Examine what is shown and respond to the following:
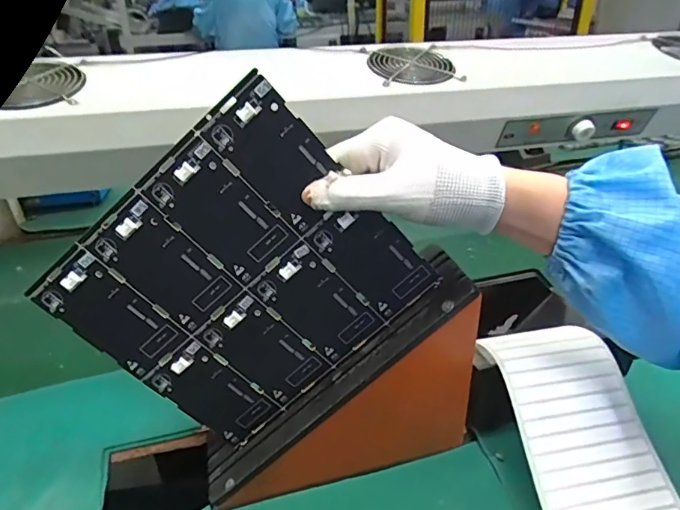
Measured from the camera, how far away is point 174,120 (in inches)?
20.59

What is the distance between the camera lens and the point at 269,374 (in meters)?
0.398

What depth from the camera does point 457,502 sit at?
409 mm

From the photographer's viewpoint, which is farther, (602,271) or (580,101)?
(580,101)

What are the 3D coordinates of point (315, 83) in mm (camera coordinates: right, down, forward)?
(-33, -229, 651)

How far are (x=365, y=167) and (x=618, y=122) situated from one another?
53.6 cm

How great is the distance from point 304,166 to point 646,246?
0.223 meters

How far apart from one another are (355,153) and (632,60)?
61.9cm

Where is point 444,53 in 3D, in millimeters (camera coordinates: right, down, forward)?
(151, -291, 707)

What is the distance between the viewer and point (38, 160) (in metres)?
0.536

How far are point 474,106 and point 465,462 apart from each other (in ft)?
1.369

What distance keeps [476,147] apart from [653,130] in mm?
273

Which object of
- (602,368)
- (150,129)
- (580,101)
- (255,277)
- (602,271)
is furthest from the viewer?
(580,101)

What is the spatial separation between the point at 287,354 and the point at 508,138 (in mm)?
469

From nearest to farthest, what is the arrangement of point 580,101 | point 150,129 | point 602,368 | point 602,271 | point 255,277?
1. point 602,271
2. point 255,277
3. point 602,368
4. point 150,129
5. point 580,101

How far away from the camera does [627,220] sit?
0.297 m

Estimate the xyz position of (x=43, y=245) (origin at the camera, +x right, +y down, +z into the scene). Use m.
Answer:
(-0.495, -0.016, 0.814)

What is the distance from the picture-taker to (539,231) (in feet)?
1.090

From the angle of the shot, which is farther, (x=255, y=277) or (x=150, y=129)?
(x=150, y=129)

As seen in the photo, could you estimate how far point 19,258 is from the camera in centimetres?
78.6

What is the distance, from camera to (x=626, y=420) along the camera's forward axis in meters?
0.409

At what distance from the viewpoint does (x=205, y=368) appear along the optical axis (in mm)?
386
